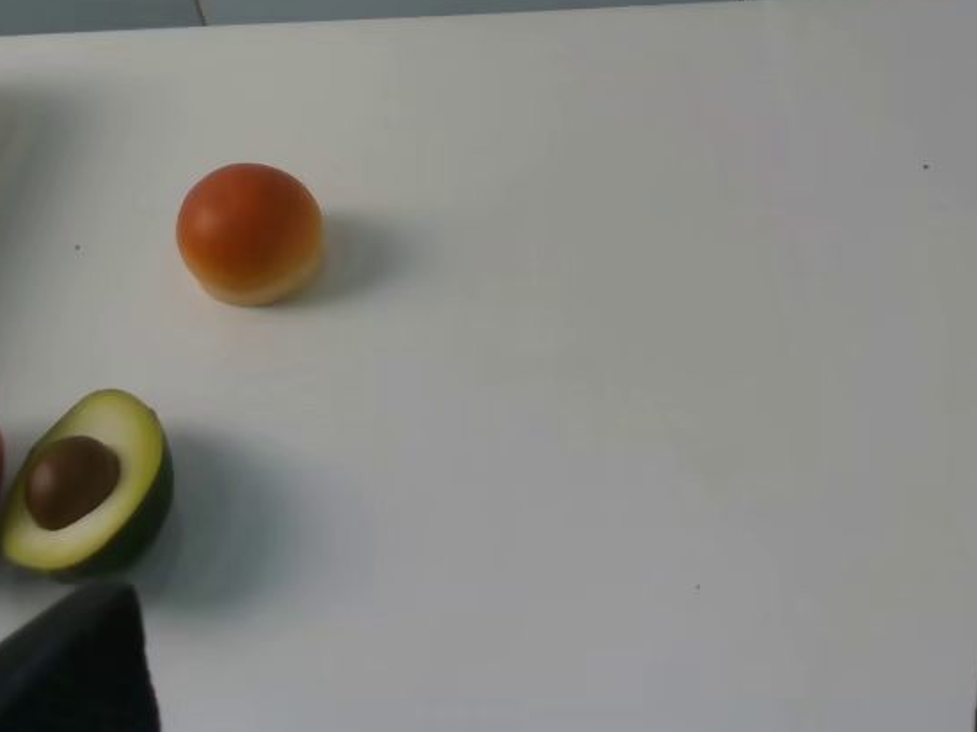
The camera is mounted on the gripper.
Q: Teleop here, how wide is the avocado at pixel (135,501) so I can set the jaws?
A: 5.6 cm
